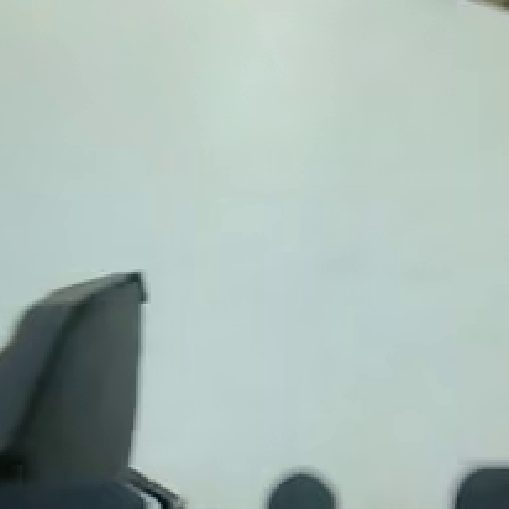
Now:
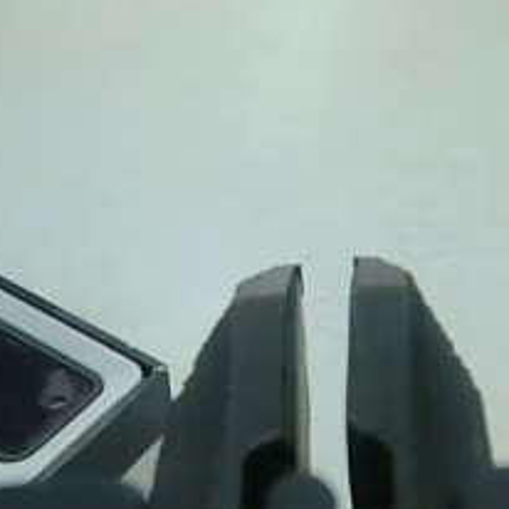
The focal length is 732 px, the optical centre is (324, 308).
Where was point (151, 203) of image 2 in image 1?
[146, 312]
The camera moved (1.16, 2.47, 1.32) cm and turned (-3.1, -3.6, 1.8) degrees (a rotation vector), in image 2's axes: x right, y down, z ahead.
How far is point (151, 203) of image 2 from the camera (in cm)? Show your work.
In image 1: (146, 312)
Lens distortion: small
Without the rotation = (146, 312) rotated by (3.1, 3.6, -1.8) degrees = (193, 277)
Shift in y = 277 - 203 = 74 px
Pixels from centre = 277 - 308 = -31 px
Depth = (focal length * move down - pixels from centre * move ahead) / shift = (732 * 2.47 - (-31) * 1.32) / 74 = (1808.04 - (-40.92)) / 74 = 1848.96 / 74 = 25.0 cm
